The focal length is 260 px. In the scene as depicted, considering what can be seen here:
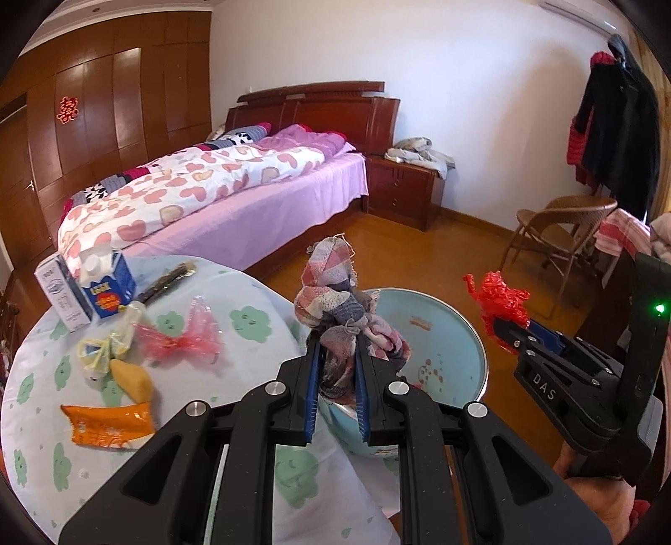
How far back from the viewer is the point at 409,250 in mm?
1631

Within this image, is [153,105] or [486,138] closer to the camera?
[486,138]

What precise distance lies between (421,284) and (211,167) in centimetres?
126.9

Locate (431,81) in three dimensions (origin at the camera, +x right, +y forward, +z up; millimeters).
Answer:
(749, 1505, 1520)

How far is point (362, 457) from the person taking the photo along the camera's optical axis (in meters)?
0.362

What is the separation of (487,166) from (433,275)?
1080mm

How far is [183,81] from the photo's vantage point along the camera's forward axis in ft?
7.542

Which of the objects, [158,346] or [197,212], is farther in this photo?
[197,212]

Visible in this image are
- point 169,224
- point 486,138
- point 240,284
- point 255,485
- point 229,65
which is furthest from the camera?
point 229,65

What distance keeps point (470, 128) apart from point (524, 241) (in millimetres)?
981

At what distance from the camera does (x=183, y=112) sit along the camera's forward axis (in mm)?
2570

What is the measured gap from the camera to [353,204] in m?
1.920

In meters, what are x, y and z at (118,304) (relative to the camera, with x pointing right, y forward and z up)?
(-0.350, 0.306, -0.047)

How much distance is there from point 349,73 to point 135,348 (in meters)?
2.490

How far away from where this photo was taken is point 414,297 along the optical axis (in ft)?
1.237

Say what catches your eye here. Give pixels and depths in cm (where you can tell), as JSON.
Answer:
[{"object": "pink plastic bag", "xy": [180, 340], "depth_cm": 25.1}, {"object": "wicker chair", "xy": [558, 231]}, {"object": "round table", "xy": [252, 302], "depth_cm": 33.1}, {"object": "knotted plaid cloth rag", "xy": [336, 302], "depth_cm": 10.8}, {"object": "pale bag", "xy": [101, 348]}, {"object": "orange wrapper", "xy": [109, 426]}]

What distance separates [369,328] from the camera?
11.6cm

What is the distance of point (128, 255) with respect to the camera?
0.717m
